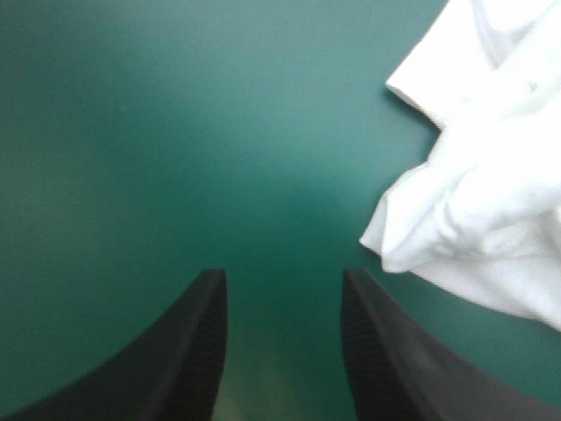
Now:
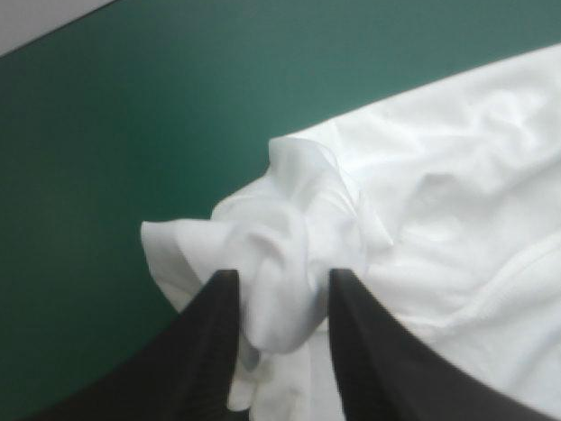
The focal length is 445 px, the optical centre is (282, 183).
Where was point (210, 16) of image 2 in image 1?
out of view
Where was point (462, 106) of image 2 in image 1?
out of view
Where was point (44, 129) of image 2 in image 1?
out of view
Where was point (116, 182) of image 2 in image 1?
out of view
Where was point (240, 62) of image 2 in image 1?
out of view
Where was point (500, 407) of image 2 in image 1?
on the gripper
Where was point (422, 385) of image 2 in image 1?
on the gripper
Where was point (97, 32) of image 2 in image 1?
out of view
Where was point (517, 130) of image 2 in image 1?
out of view
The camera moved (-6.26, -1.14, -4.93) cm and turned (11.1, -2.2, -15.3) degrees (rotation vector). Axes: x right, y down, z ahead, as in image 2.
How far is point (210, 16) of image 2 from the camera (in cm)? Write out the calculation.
Same point in image 1: out of view, so can't triangulate
Depth by eye ≈ 29.0 cm
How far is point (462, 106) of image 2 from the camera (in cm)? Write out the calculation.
Same point in image 1: out of view, so can't triangulate
Depth by eye ≈ 23.7 cm
